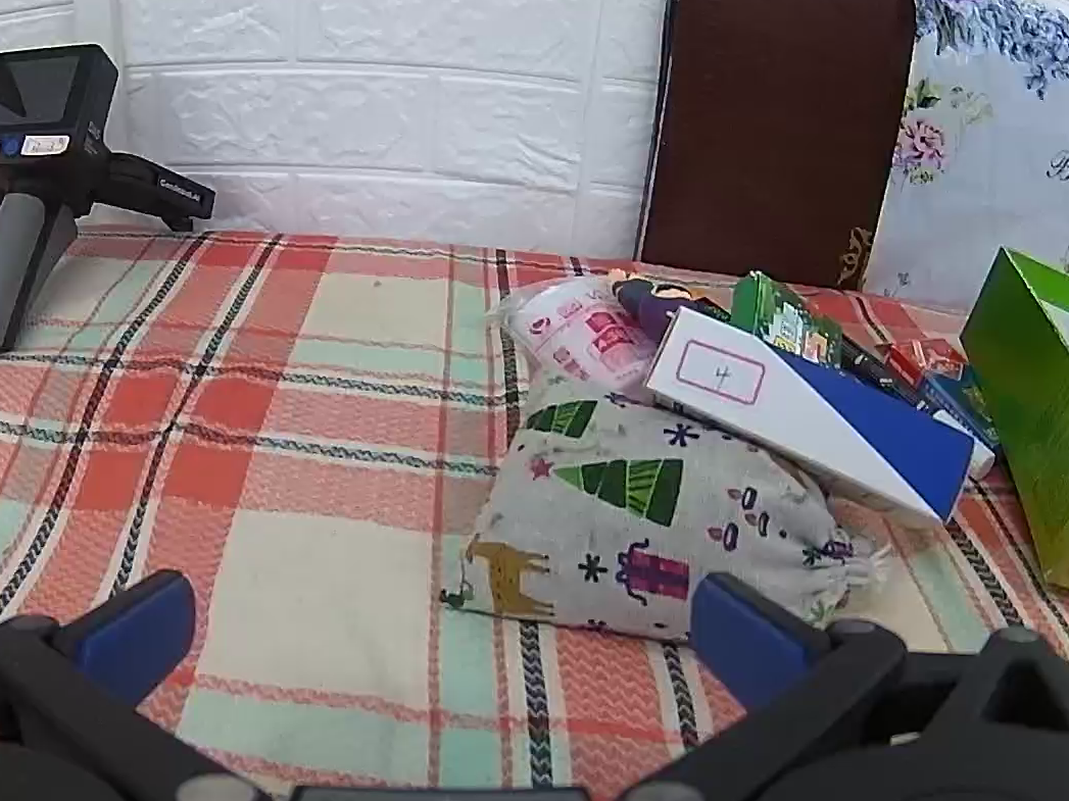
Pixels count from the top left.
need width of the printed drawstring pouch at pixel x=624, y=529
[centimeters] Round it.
Approximately 7 cm.

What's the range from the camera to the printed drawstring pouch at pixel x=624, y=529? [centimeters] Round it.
Approximately 24 cm.

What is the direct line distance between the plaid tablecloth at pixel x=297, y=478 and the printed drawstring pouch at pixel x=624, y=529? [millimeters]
Approximately 134 mm.

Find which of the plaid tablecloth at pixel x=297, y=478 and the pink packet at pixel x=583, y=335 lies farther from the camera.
The pink packet.

